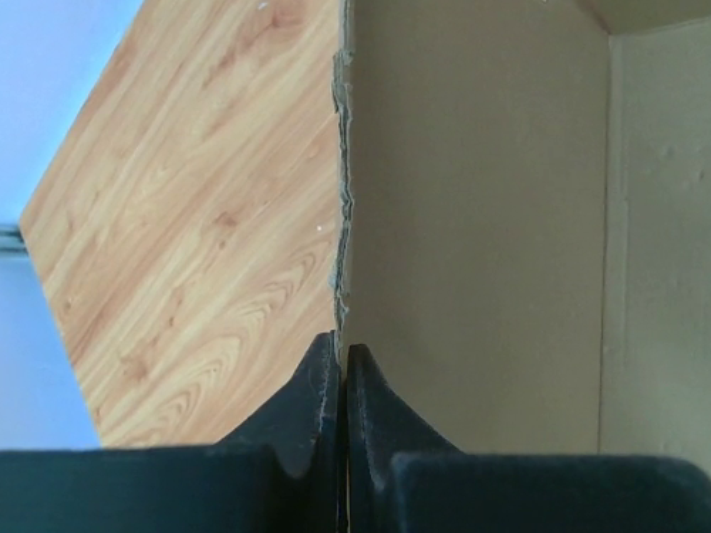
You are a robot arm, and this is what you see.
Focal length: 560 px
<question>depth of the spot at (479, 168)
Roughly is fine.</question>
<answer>22 centimetres</answer>
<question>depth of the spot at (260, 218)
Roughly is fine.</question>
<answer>44 centimetres</answer>
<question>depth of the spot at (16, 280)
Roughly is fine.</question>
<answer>68 centimetres</answer>
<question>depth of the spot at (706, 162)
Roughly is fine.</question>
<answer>26 centimetres</answer>
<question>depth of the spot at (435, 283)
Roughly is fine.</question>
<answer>20 centimetres</answer>
